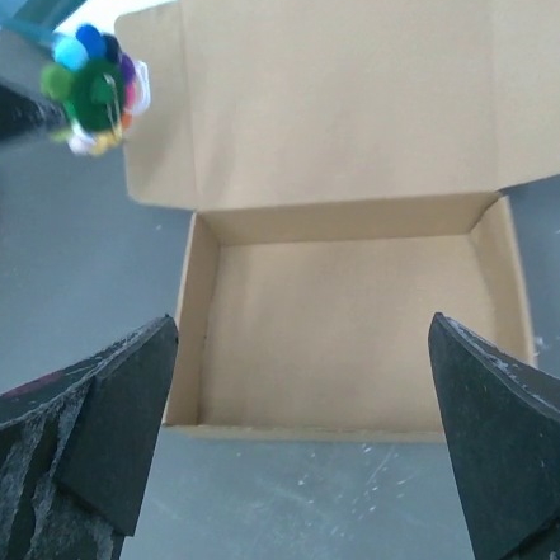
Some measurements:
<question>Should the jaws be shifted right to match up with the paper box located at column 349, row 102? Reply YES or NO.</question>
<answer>YES</answer>
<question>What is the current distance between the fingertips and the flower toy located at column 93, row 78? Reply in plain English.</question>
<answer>roughly 21.4cm</answer>
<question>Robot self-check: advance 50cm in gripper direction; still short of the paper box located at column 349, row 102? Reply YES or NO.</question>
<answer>NO</answer>
